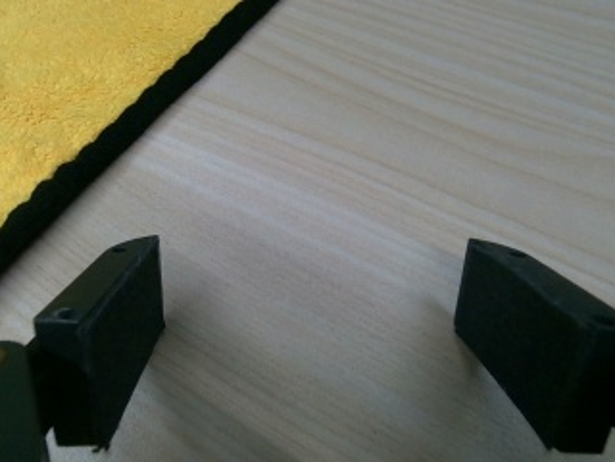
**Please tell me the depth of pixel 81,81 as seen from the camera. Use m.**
Around 0.135 m.

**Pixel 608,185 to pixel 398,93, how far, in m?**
Around 0.069 m.

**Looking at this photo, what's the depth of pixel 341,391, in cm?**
Around 9.7 cm.

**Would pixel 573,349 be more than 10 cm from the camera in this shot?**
No.

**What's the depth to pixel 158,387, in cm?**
Around 9.4 cm.

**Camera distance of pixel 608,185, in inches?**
Around 5.3 in.

